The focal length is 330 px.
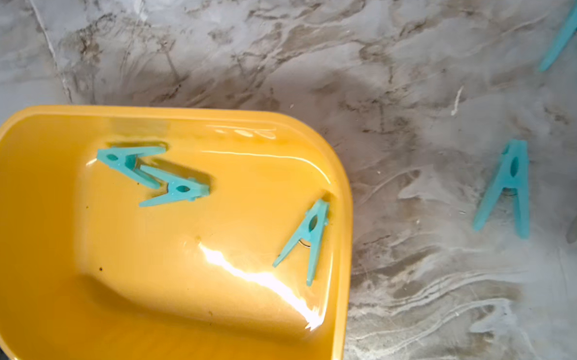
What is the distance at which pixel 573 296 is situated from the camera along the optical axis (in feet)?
0.608

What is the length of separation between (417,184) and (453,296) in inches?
2.86

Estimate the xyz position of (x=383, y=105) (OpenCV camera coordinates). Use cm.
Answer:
(6.5, -4.7, 21.9)

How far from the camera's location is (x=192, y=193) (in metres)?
0.246

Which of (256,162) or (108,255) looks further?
(108,255)

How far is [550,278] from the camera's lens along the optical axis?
0.189 m

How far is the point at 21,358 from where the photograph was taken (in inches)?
8.83

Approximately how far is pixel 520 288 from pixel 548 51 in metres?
0.137

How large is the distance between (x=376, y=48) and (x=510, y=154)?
0.346 ft

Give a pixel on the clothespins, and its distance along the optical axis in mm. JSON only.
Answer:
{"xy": [498, 186], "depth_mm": 188}

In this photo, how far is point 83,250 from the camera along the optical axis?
0.937ft

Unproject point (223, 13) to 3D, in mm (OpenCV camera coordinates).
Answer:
(-47, -115, 254)

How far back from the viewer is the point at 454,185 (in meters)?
0.206

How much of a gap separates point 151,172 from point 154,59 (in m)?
0.085

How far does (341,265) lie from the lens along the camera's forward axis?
161 millimetres

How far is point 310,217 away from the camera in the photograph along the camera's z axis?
0.222 metres

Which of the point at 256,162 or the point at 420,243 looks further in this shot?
the point at 256,162

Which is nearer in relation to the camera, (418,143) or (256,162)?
(418,143)
